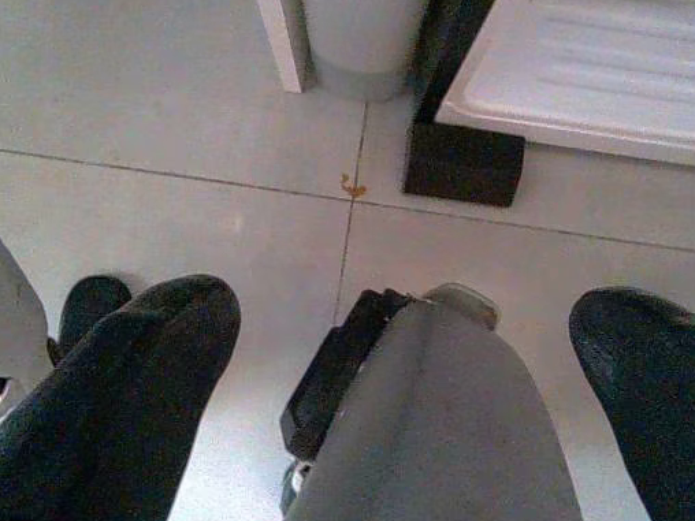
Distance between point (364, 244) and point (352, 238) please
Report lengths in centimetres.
1.4 centimetres
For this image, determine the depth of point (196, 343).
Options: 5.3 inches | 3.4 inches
3.4 inches
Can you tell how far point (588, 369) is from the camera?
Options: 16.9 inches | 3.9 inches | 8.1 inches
3.9 inches
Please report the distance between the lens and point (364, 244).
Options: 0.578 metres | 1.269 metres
0.578 metres
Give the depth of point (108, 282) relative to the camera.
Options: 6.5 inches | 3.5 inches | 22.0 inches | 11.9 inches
22.0 inches
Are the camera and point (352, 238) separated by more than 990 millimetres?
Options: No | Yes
No
